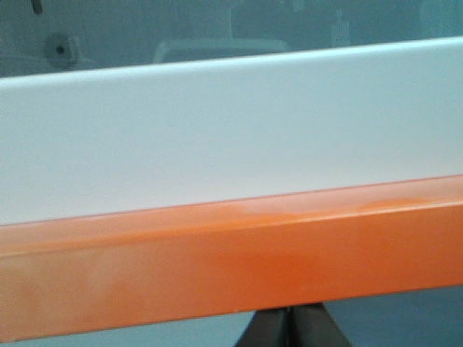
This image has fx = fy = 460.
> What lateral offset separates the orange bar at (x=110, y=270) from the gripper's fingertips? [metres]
0.042 left
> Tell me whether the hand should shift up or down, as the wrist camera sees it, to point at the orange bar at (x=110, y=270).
up
